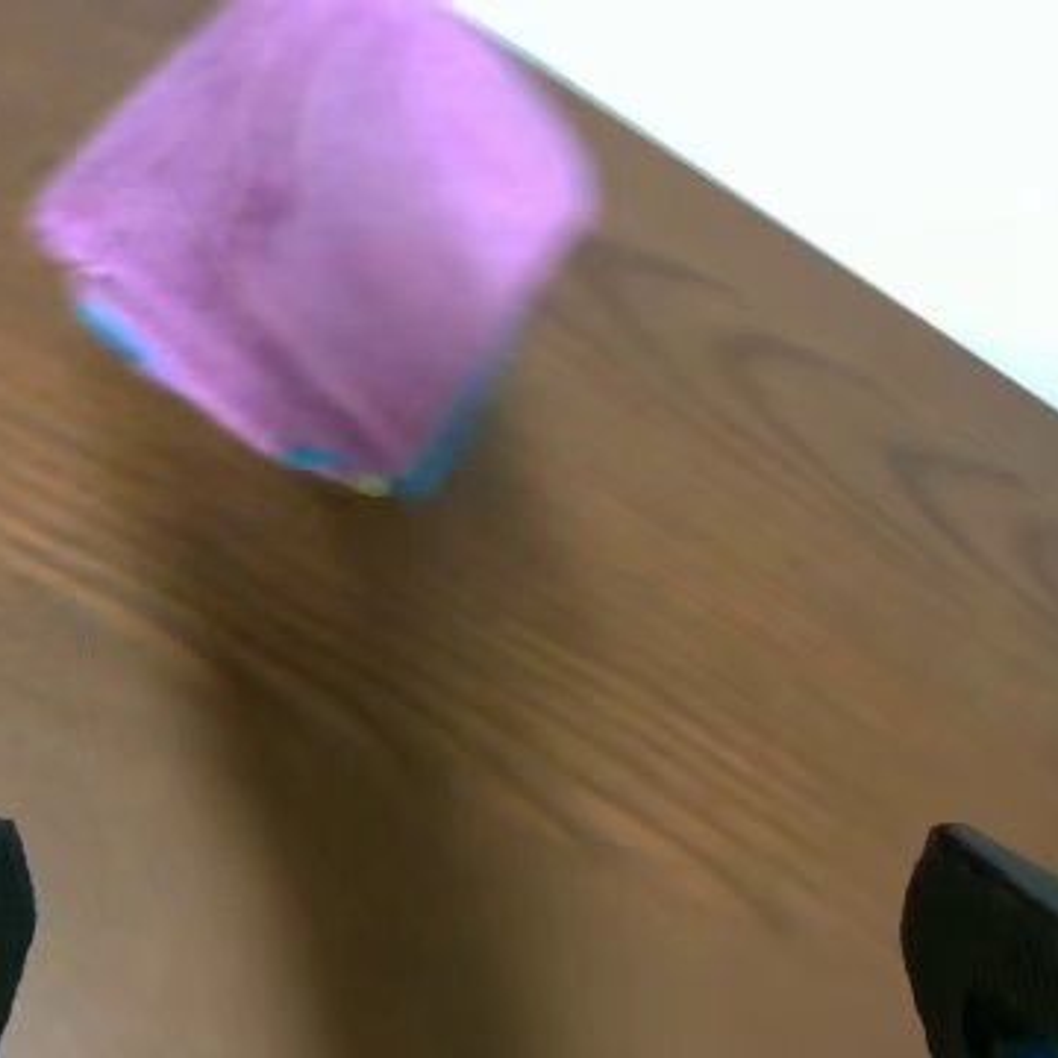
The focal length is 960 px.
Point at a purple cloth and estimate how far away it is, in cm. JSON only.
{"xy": [318, 207], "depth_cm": 26.2}
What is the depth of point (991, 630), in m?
0.488
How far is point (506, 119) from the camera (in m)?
0.292
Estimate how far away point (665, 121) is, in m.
0.526
